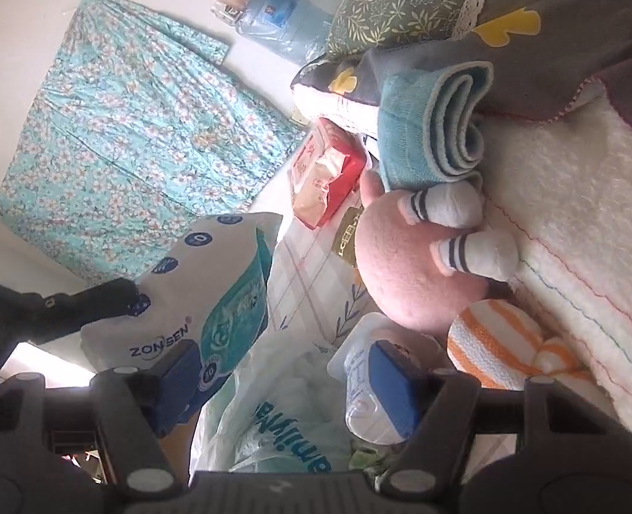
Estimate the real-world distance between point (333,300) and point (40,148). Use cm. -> 193.3
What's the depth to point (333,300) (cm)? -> 49.6
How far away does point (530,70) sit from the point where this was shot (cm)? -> 24.2
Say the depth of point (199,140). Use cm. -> 191.8
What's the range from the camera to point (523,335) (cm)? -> 19.6
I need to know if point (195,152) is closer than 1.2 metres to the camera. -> No
